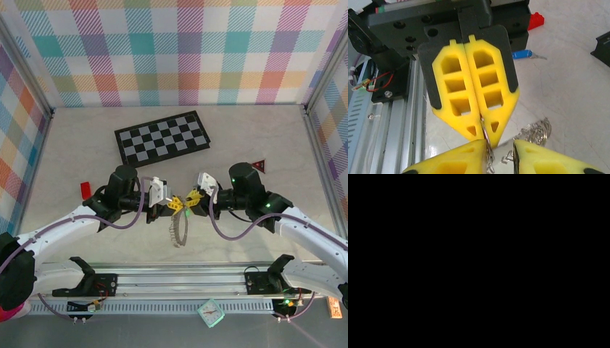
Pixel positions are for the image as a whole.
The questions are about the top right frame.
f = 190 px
(1) if the hand moves 0.7 m straight ahead, does it still fall short of the red block seen at (536, 20)
Reply YES or NO.
Solution: NO
(2) Is the red block seen at (536, 20) leftward or rightward of the gripper?
Solution: Right, as far as I can tell.
(3) teleop check: sideways distance from claw to the blue key seen at (522, 55)? Answer in metres. A rough figure will do.
Solution: Just about 0.05 m right.
(4) How far past the fingertips, in the pointing direction, is the blue key seen at (522, 55)? Answer in metres. A rough figure will do.
Solution: Estimated 0.33 m.
